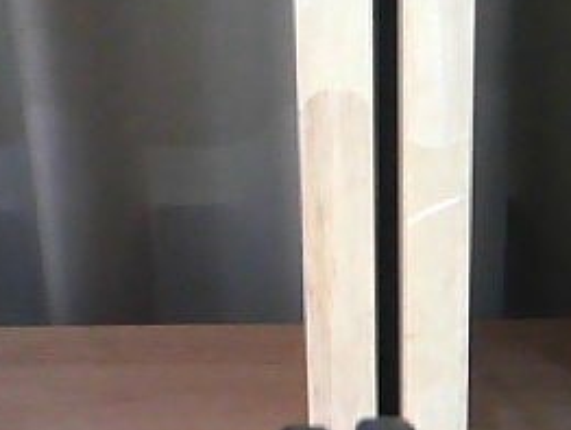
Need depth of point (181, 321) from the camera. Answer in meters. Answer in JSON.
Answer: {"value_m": 0.682}
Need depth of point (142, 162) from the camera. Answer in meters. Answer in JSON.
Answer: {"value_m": 0.658}
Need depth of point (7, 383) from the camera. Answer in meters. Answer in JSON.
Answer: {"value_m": 0.575}
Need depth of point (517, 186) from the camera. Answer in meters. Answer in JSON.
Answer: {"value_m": 0.637}
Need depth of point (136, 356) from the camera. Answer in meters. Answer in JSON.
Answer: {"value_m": 0.599}
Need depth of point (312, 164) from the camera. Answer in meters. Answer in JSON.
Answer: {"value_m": 0.262}
